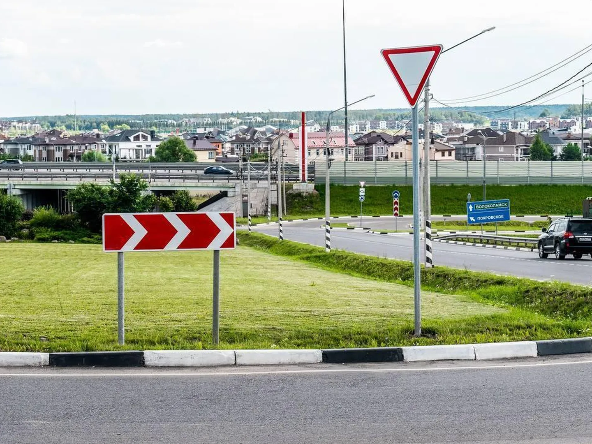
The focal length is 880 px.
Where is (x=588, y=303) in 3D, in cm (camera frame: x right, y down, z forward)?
(521, 145, 1568)

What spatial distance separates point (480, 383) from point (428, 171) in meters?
17.7

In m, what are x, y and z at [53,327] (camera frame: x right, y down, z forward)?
(-3.16, 1.38, 11.39)

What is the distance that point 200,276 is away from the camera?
22.2m

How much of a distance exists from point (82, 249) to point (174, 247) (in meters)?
34.1

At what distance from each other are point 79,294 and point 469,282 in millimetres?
9938

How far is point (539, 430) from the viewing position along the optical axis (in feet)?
23.0

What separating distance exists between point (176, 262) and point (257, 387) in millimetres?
22250

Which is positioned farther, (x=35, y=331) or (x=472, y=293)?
(x=472, y=293)

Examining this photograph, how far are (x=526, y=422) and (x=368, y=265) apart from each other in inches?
876

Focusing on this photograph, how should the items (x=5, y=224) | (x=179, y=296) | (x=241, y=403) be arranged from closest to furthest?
1. (x=241, y=403)
2. (x=179, y=296)
3. (x=5, y=224)

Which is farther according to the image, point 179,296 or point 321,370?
point 179,296

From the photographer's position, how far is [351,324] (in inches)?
475

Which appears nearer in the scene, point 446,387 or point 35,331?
point 446,387

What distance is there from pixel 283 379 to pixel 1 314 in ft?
19.2

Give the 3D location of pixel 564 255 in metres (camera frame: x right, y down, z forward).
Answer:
(10.41, 1.32, 34.19)

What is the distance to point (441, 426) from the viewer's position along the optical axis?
7128 millimetres

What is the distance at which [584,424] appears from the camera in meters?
7.19

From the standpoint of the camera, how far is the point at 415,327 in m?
11.0

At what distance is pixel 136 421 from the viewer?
7.23 m

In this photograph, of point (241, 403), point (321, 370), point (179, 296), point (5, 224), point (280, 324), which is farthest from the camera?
point (5, 224)

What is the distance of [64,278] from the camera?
2066 cm

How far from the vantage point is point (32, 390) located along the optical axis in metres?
8.30
